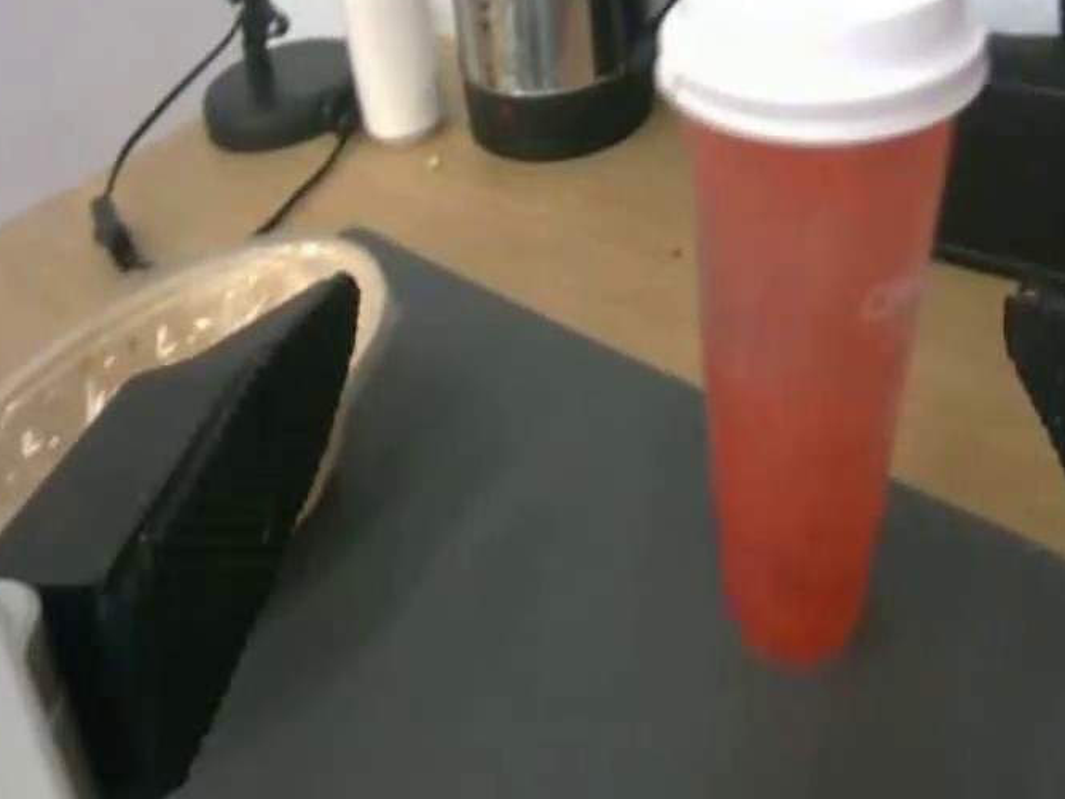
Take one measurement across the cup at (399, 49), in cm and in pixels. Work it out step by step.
True size ≈ 6.7 cm
Edges: (351, 58), (438, 42)
Size in pixels = √((438 - 351)² + (58 - 42)²) = 88 px
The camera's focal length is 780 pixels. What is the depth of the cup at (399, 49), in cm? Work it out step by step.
Depth = focal length · true size / size in pixels = 780 · 6.7 / 88 = 59.4 cm
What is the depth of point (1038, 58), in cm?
41.2
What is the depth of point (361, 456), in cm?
39.0
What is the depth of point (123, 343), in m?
0.366
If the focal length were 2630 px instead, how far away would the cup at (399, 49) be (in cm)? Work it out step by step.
Depth = focal length · true size / size in pixels = 2630 · 6.7 / 88 = 200.2 cm
